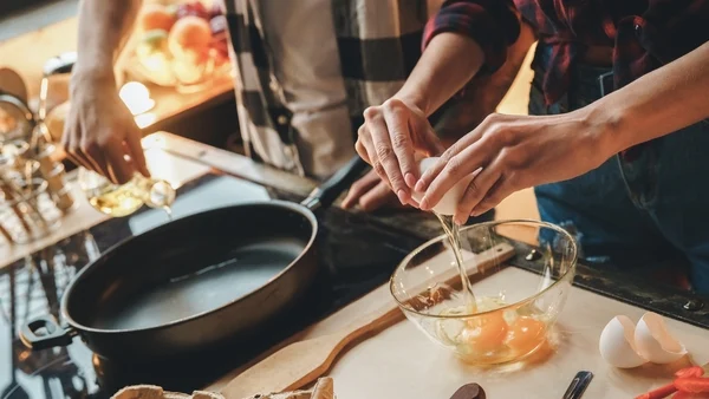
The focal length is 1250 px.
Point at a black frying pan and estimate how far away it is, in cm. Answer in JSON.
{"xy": [193, 281], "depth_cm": 134.8}
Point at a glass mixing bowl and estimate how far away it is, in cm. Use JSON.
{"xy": [494, 289], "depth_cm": 122.9}
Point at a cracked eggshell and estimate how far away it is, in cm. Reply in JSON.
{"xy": [449, 196], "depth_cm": 109.9}
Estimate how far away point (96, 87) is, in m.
1.525
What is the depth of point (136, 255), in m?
1.371
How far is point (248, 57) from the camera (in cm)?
164.9
